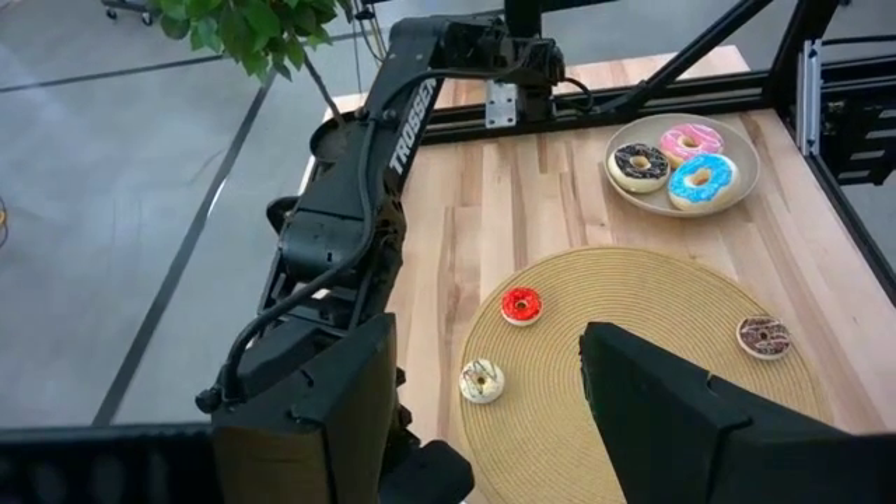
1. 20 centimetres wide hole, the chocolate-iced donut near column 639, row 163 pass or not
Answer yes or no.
yes
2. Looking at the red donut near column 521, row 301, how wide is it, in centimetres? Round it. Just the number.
5
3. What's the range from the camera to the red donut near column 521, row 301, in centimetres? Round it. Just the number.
55
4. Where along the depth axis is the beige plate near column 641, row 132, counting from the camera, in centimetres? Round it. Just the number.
67
